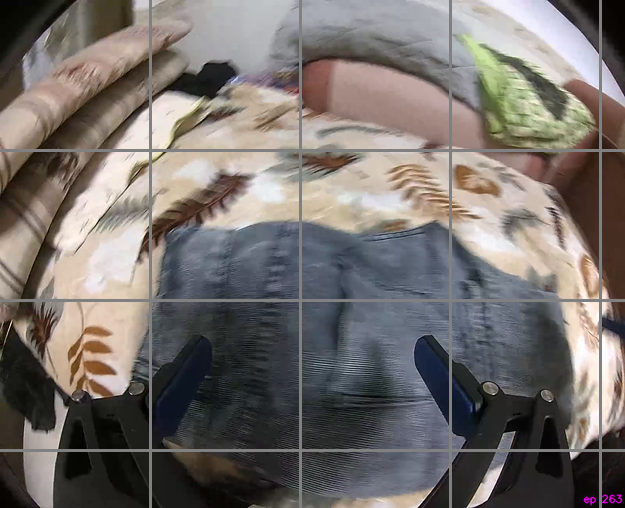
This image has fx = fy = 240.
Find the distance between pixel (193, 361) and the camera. 9.3 cm.
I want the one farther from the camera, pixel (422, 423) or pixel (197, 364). Pixel (422, 423).
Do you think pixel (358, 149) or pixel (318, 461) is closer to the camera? Pixel (318, 461).
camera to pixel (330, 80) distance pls 48.9 cm.
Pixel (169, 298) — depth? 15.8 cm.
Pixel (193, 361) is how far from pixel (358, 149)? 41.6 cm.
